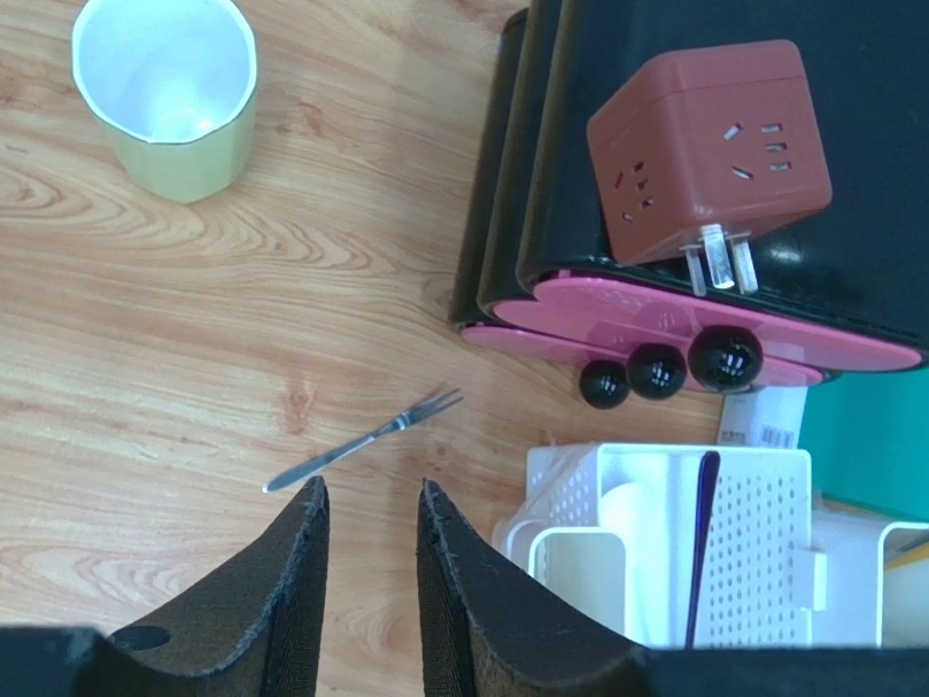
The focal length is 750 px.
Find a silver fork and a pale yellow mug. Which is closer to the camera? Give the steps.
Silver fork: at (435, 402), depth ≈ 46.4 cm
Pale yellow mug: at (164, 57), depth ≈ 40.2 cm
Compare the depths: 40.2 < 46.4
Closer to the camera: pale yellow mug
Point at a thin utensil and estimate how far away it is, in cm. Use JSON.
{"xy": [711, 456], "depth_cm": 39.7}
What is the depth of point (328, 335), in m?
0.457
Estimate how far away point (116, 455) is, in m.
0.432
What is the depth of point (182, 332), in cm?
44.3
